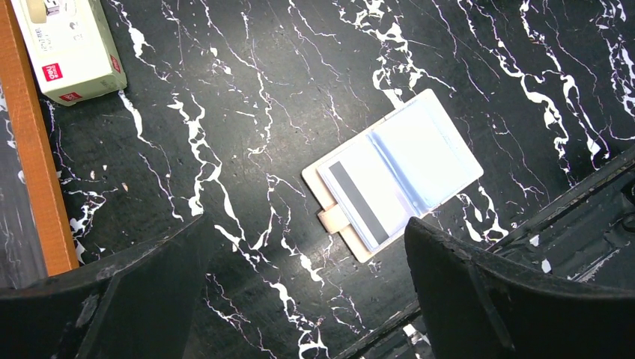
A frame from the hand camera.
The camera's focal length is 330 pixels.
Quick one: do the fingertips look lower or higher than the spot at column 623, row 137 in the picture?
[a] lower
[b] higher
[a] lower
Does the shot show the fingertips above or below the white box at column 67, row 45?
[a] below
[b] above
[a] below
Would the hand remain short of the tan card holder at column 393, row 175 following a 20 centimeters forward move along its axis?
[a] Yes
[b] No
[b] No
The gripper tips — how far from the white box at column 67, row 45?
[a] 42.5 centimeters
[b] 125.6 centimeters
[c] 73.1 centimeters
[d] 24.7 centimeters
[d] 24.7 centimeters
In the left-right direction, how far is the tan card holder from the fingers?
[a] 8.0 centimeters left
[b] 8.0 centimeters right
[b] 8.0 centimeters right
